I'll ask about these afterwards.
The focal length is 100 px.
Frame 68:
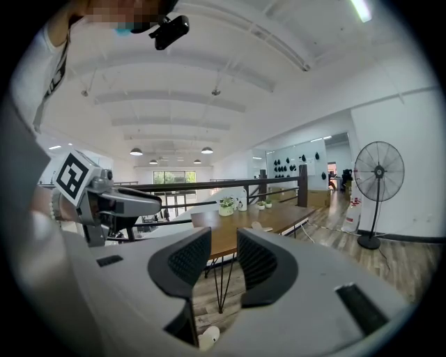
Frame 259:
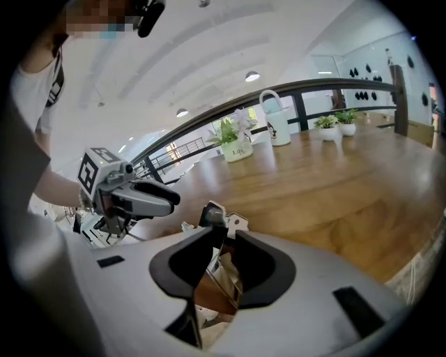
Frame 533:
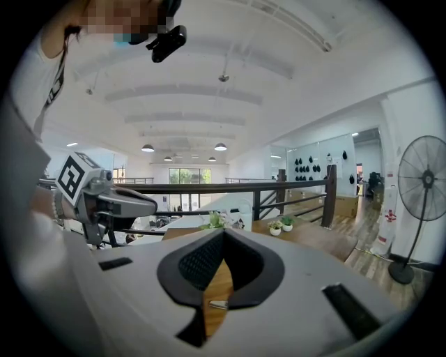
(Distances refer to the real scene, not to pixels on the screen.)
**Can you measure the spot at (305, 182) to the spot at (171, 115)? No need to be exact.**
Going straight from the spot at (305, 182) to the spot at (171, 115) covers 4785 millimeters.

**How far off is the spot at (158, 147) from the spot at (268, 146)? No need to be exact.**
The vector from the spot at (268, 146) to the spot at (158, 147) has a length of 5663 millimeters.

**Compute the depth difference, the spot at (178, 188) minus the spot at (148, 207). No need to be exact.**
Measured from the camera, the spot at (178, 188) sits behind the spot at (148, 207) by 632 millimeters.

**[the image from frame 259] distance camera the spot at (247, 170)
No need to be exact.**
Measured from the camera, the spot at (247, 170) is 312 millimeters away.

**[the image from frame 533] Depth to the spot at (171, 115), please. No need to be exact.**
The z-distance from the camera to the spot at (171, 115) is 3686 millimeters.

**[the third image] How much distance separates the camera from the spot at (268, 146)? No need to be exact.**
The z-distance from the camera to the spot at (268, 146) is 3794 millimeters.

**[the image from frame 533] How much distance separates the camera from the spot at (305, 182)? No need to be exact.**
The distance from the camera to the spot at (305, 182) is 1107 millimeters.

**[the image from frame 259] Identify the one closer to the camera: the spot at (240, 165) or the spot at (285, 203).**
Of the spot at (240, 165) and the spot at (285, 203), the one in front from the camera's view is the spot at (285, 203).

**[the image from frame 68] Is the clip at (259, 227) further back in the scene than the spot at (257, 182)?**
no

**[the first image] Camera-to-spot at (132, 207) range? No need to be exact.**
The estimated depth of the spot at (132, 207) from the camera is 129 millimeters.

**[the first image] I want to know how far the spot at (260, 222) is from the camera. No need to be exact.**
The estimated depth of the spot at (260, 222) from the camera is 698 millimeters.

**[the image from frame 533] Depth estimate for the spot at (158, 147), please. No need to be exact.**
The estimated depth of the spot at (158, 147) from the camera is 5349 millimeters.

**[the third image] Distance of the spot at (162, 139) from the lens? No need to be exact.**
The spot at (162, 139) is at a depth of 4860 millimeters.

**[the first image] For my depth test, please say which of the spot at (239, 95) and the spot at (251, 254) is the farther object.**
Seen from the camera, of the spot at (239, 95) and the spot at (251, 254) the further one is the spot at (239, 95).

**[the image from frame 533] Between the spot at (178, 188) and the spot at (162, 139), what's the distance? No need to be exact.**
A string stretched from the spot at (178, 188) to the spot at (162, 139) would measure 5353 millimeters.

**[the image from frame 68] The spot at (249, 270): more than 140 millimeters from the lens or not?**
no

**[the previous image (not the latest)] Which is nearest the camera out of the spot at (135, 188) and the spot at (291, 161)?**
Between the spot at (135, 188) and the spot at (291, 161), the one more in the foreground is the spot at (135, 188).

